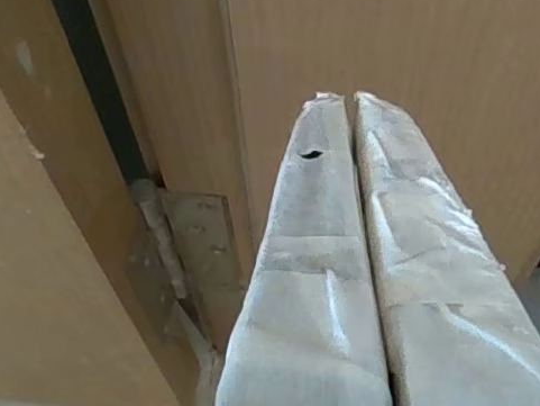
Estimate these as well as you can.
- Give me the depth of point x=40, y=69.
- 30.5 centimeters
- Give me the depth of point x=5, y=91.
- 27.6 centimeters
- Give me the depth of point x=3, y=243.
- 39.3 centimeters
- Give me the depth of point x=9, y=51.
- 27.7 centimeters
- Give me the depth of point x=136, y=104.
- 39.3 centimeters
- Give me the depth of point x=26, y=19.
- 28.6 centimeters
